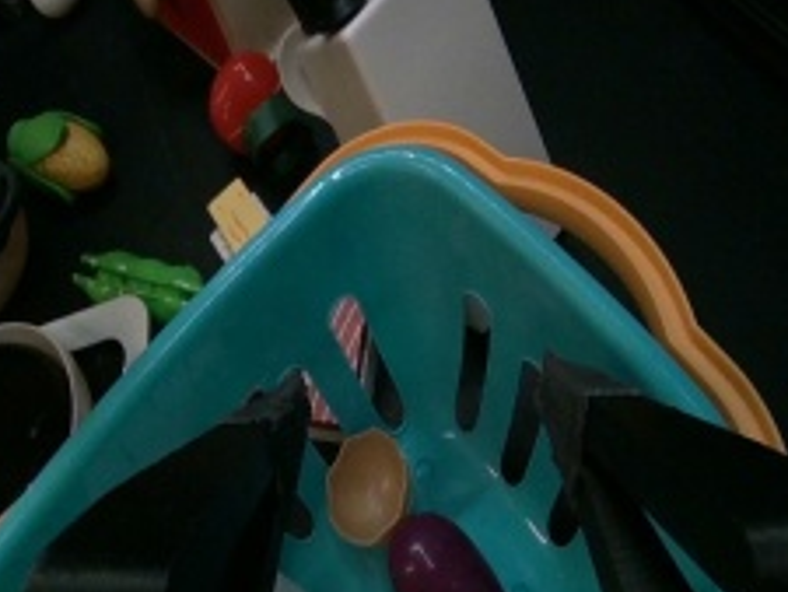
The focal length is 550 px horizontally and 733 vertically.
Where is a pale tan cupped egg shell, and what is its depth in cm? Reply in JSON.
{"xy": [369, 485], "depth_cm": 27.3}
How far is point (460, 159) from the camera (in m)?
0.209
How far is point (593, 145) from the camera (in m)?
0.338
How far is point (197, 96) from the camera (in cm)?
41.6
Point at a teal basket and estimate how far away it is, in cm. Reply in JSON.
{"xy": [541, 264], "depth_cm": 18.7}
